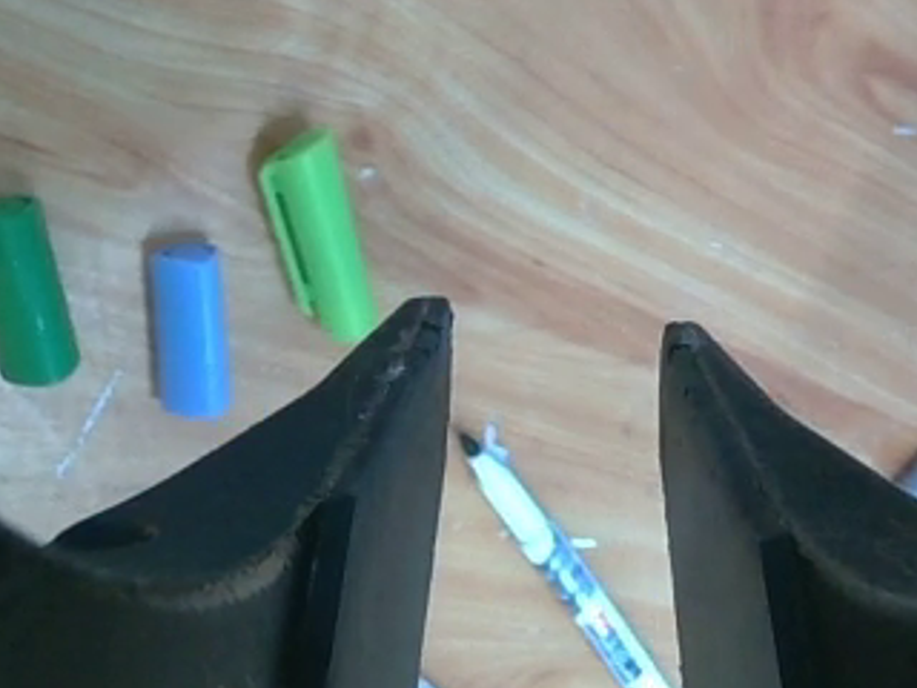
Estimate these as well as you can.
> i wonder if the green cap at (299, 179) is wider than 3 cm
no
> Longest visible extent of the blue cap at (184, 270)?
approximately 3.2 cm
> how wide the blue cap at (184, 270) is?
approximately 1.3 cm
